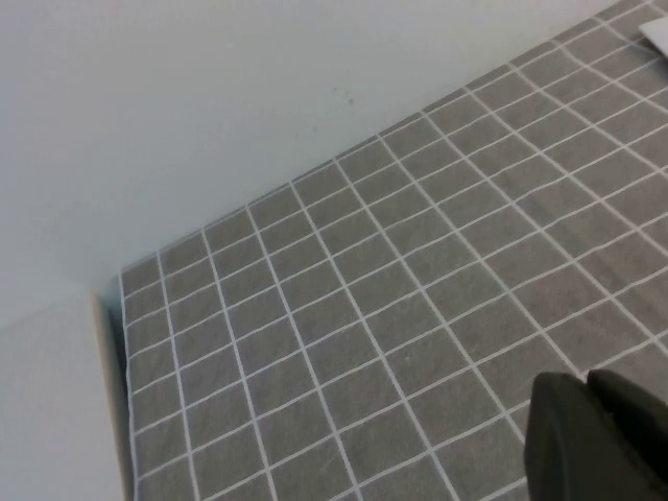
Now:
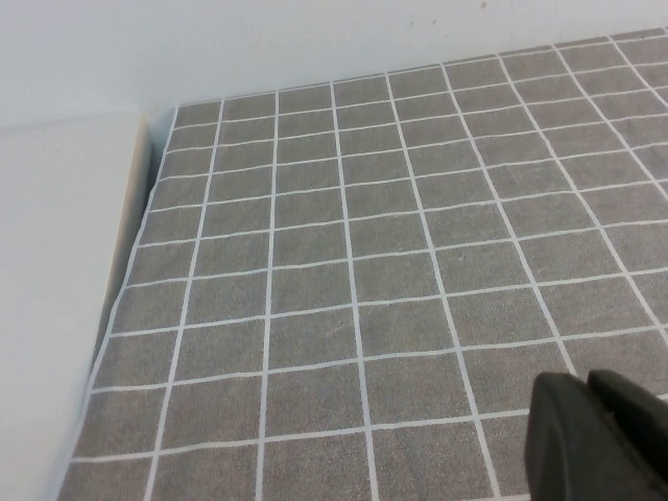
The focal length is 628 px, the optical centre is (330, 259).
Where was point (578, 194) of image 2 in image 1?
[483, 262]
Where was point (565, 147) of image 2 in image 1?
[460, 216]
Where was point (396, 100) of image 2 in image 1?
[307, 208]
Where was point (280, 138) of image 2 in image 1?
[220, 279]
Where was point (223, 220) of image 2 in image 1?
[199, 382]
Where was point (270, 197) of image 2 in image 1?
[232, 345]
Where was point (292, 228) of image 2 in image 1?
[260, 371]
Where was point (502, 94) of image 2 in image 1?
[394, 175]
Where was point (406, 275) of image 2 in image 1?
[368, 388]
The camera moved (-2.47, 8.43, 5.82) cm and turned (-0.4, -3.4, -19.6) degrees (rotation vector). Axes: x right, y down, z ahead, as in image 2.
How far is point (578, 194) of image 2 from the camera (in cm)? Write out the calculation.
In image 1: (483, 262)
Lens distortion: small
Without the rotation = (483, 262) rotated by (0.4, 3.4, 19.6) degrees = (513, 316)
Disparity in y = 316 - 194 = 122 px
Pixels from centre = 316 - 259 = 57 px
Depth = (focal length * move down - pixels from centre * move ahead) / disparity = (628 * 8.43 - 57 * 5.82) / 122 = (5294.04 - 331.74) / 122 = 4962.3 / 122 = 40.7 cm
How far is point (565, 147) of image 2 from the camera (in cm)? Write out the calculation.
In image 1: (460, 216)
Lens distortion: small
Without the rotation = (460, 216) rotated by (0.4, 3.4, 19.6) degrees = (507, 264)
Disparity in y = 264 - 147 = 117 px
Pixels from centre = 264 - 259 = 5 px
Depth = (focal length * move down - pixels from centre * move ahead) / disparity = (628 * 8.43 - 5 * 5.82) / 117 = (5294.04 - 29.1) / 117 = 5264.94 / 117 = 45.0 cm
